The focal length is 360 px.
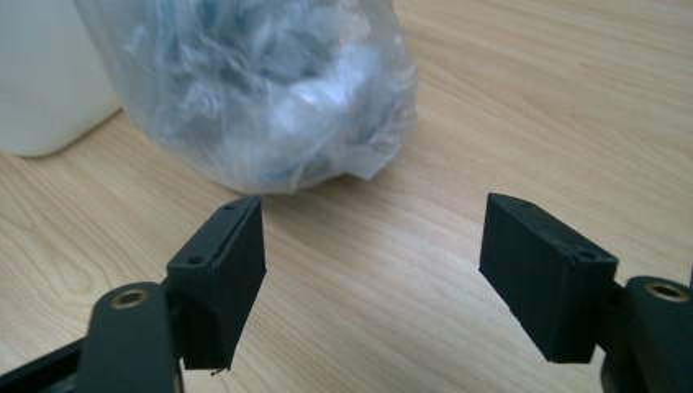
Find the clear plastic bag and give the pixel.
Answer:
(269, 90)

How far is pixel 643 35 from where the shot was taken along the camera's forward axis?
0.877 ft

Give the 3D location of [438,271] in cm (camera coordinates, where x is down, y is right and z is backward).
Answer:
(3.5, 4.4, -16.9)

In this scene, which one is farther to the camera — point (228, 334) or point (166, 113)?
point (166, 113)

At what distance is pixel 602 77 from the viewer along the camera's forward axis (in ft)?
0.793

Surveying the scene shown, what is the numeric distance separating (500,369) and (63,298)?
197 millimetres

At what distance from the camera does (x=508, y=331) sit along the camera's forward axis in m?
0.153

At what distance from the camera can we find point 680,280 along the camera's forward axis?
164 millimetres

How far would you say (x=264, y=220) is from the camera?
185 mm

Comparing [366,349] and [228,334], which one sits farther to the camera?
[366,349]

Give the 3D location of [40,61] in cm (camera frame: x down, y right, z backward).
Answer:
(-6.9, -15.6, -17.9)

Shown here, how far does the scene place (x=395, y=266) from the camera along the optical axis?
6.71 inches

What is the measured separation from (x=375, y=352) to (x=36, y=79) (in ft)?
0.712

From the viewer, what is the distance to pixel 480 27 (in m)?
0.276

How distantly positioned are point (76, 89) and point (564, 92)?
30.0 cm

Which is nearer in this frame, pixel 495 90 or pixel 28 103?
pixel 28 103

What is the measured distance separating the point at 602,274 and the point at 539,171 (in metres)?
0.148

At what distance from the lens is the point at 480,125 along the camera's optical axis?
0.721 feet
